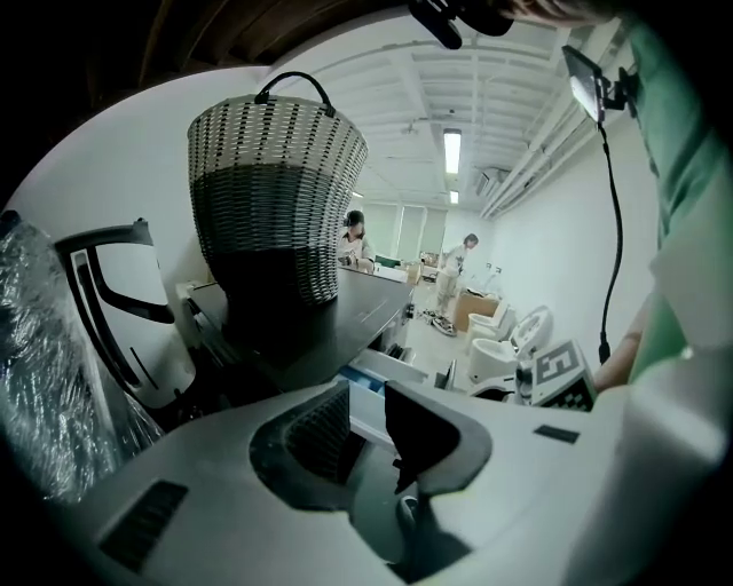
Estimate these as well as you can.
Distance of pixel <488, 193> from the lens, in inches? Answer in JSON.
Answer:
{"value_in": 119.4}
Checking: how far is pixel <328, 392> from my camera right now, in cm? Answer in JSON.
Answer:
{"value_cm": 8.8}
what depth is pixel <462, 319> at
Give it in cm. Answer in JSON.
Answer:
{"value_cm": 267.5}
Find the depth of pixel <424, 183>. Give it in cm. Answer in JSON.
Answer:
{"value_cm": 377.5}
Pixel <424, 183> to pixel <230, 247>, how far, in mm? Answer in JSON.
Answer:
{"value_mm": 4737}
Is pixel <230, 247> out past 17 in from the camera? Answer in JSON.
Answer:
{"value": false}
